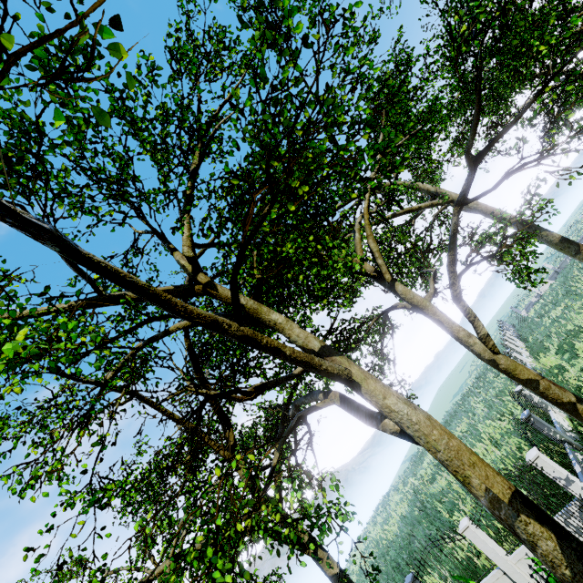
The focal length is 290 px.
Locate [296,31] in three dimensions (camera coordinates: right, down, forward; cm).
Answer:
(7, -377, 423)

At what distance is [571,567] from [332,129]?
7.02m

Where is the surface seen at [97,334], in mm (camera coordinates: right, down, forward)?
(-3209, 717, 4832)

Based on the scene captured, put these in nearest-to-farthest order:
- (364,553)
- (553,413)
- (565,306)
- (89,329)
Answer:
1. (89,329)
2. (553,413)
3. (565,306)
4. (364,553)

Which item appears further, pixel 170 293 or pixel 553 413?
pixel 553 413

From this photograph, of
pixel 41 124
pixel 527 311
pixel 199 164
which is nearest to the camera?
pixel 41 124

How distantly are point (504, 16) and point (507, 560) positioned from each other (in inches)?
553

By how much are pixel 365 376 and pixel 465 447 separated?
1.90 metres

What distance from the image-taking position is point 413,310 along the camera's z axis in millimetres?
10641

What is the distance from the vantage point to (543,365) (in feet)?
69.0

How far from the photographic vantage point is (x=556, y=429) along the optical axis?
10711mm

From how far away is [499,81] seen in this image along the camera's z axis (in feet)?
74.2

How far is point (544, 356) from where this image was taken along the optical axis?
68.8 feet

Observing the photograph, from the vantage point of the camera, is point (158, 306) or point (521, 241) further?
point (521, 241)

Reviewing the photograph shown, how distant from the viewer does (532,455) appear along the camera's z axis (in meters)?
8.38

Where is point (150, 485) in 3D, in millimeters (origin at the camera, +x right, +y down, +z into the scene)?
(-5666, 7829, 11734)

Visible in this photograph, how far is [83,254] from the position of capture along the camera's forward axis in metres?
3.64

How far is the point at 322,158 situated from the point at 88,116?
20.0ft

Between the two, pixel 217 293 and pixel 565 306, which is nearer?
pixel 217 293

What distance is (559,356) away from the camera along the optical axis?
19.2 metres

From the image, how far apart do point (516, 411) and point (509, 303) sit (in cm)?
6913

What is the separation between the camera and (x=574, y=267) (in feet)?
103

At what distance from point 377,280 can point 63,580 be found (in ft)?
94.2
